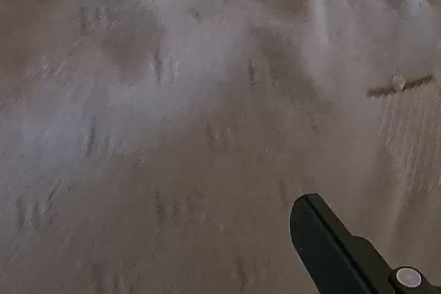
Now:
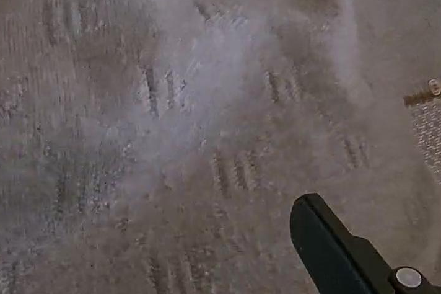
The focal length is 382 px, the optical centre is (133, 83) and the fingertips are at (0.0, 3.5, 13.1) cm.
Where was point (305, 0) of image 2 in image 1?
[282, 11]
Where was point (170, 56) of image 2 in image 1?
[171, 46]
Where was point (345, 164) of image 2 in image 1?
[311, 137]
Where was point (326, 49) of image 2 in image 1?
[296, 47]
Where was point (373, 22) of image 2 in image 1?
[343, 29]
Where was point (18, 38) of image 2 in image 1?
[59, 31]
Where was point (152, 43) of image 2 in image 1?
[158, 37]
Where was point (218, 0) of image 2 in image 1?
[210, 9]
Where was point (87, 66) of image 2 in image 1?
[111, 50]
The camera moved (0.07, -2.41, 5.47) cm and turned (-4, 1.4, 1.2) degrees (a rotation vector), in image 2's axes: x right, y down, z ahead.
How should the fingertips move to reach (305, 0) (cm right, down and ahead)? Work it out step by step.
Match in image 1: (282, 11)
Lens distortion: too large to triangulate
Depth by eye ≈ 19.8 cm
Right of the camera ≈ 9.8 cm
Down from the camera ≈ -4.7 cm
Offset = (right, down, depth) − fingertips = (9.8, -4.7, 19.8) − (0.0, 3.5, 13.1) = (9.8, -8.2, 6.7) cm
Between the fingers? no
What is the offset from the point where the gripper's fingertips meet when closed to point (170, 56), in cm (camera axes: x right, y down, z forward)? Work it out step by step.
Match in image 1: (171, 46)
Lens distortion: small
Corrected for the turn = (171, 46) rotated by (4, -1.4, -1.2) degrees = (161, 18)
Disparity in y = 18 − 56 = -38 px
Pixels from centre = 18 − 83 = -65 px
Depth = (focal length × move down − pixels from centre × move ahead) / disparity = (382 × (-2.41) − (-65) × 5.47) / (-38) = (-920.62 − (-355.55)) / (-38) = -565.07 / (-38) = 14.9 cm
Right of the camera = (x − centre x) × depth / focal length = (170 − 133) × 14.9 / 382 = 1.4 cm
Down from the camera = (y − centre y) × depth / focal length = (56 − 83) × 14.9 / 382 = -1.1 cm
Offset = (right, down, depth) − fingertips = (1.4, -1.1, 14.9) − (0.0, 3.5, 13.1) = (1.4, -4.6, 1.8) cm
Between the fingers? no
